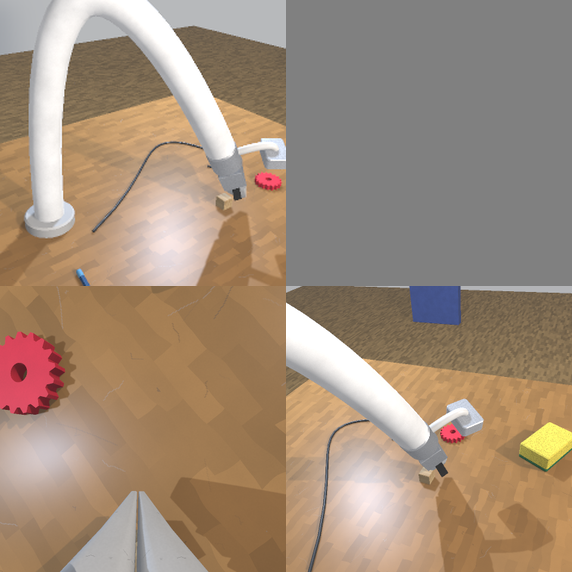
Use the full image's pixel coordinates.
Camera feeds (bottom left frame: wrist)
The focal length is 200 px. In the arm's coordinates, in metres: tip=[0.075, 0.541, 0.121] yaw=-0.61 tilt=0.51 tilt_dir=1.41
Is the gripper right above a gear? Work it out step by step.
Gear: pixel (14, 371)
Going straight down, the gripper lands at: (146, 488)
Gap right in the image ≈ -0.095 m
Gap up in the image ≈ 0.075 m
Image right, in the arm's axes = (cos(yaw), sin(yaw)) = (cos(-0.61), sin(-0.61)) = (0.820, -0.573)
Image up, in the arm's axes = (-sin(yaw), cos(yaw)) = (0.573, 0.820)
Move = gap right × image right + gap up × image up = -0.095 × (0.820, -0.573) + 0.075 × (0.573, 0.820) = (-0.035, 0.116) m
Goal = tip + move = (0.075, 0.541) + (-0.035, 0.116) = (0.040, 0.657) m
Distance to move = √((-0.035)² + 0.116²) = 0.121 m
Lined up (within 0.02 m)? 0.121 ≥ 0.02, so no
